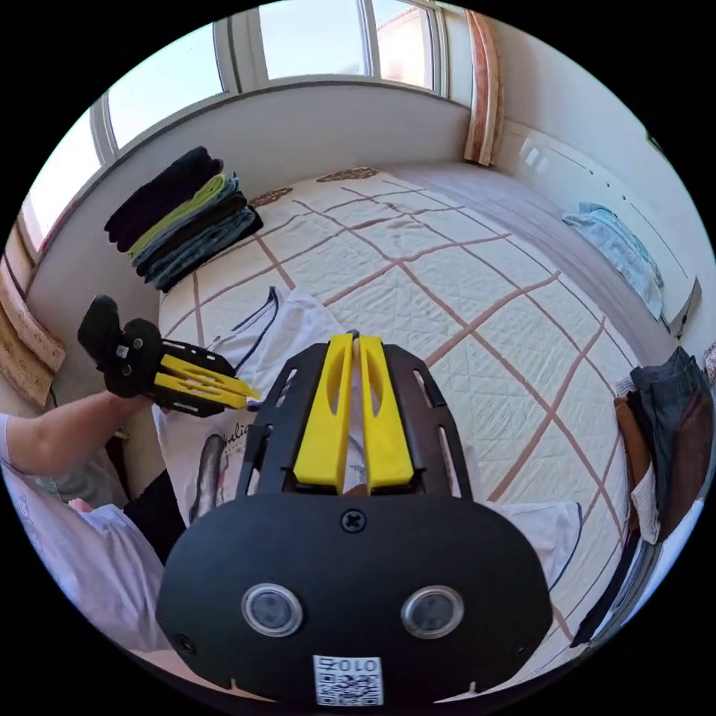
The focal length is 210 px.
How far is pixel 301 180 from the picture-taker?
2.513 ft

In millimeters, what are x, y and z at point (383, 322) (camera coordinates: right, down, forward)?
(40, -68, 332)

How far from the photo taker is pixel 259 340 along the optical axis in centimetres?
31.3

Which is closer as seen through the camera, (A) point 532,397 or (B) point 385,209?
(A) point 532,397

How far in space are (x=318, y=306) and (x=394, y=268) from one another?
0.576 feet

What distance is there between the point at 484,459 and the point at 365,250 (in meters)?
0.454

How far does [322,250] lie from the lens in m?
0.440

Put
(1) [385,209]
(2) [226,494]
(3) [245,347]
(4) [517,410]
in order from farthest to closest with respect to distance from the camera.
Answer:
(1) [385,209], (3) [245,347], (4) [517,410], (2) [226,494]

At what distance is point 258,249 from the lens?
1.561 ft

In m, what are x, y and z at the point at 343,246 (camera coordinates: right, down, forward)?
(-0.036, -0.275, 0.441)

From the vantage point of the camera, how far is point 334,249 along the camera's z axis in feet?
1.438

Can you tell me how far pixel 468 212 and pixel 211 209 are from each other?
80.7cm

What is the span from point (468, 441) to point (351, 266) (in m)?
0.377

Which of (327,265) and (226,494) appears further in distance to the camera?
(327,265)

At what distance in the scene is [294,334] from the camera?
1.047 feet

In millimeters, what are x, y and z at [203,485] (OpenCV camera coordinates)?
(-218, 168, 216)

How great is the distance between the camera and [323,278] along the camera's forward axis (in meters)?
0.391

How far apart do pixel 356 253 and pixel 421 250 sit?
14.8cm

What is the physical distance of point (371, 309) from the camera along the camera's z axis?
346 millimetres

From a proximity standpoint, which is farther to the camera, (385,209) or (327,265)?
(385,209)

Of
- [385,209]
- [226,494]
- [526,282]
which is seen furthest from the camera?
[385,209]

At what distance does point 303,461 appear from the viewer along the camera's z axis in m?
0.063

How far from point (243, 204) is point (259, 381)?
54.5 cm
